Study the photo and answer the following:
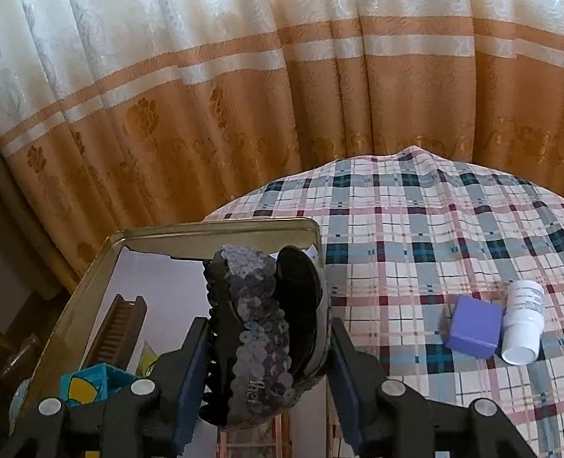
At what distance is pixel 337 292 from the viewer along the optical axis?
26.2 centimetres

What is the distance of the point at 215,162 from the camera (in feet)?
1.969

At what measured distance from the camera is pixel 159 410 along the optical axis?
0.068m

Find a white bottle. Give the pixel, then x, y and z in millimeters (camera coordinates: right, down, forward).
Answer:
(523, 322), at (165, 61, 166)

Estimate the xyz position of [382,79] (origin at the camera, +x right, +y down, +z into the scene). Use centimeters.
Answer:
(16.3, -23.9, 45.8)

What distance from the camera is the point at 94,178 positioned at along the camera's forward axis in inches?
26.96

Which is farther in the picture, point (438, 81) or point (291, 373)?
point (438, 81)

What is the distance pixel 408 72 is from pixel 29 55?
2.748 ft

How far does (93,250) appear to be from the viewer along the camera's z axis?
0.882 m

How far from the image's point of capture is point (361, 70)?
466 mm

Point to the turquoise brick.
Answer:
[94,385]

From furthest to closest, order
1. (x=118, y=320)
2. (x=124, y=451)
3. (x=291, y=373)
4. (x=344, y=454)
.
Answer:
1. (x=118, y=320)
2. (x=344, y=454)
3. (x=291, y=373)
4. (x=124, y=451)

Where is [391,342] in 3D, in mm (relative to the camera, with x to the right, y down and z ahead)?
(81, 82, 215)

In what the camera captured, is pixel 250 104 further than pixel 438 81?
Yes

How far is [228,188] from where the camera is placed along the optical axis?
636 mm

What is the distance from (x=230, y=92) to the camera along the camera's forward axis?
1.812 ft

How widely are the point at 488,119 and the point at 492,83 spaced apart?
0.225 ft

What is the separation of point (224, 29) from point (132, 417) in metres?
0.608

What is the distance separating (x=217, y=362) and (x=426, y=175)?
0.334 metres

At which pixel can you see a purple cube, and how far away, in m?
[473, 325], 0.189 m
